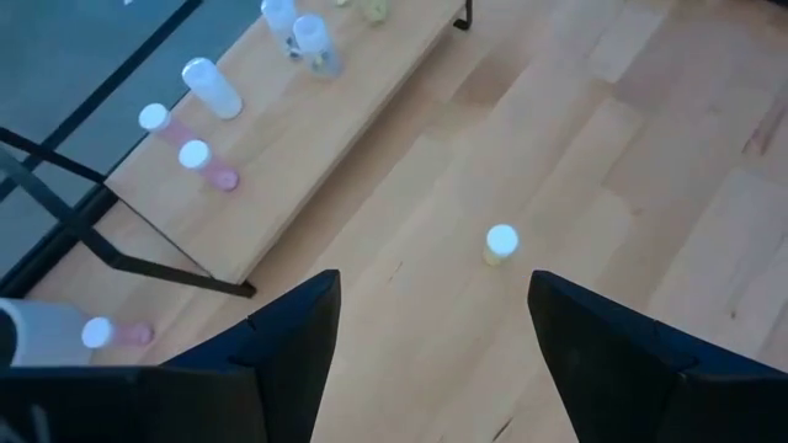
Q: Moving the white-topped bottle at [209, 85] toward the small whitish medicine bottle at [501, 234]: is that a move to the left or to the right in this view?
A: right
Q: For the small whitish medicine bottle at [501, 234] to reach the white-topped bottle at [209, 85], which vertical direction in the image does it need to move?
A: up
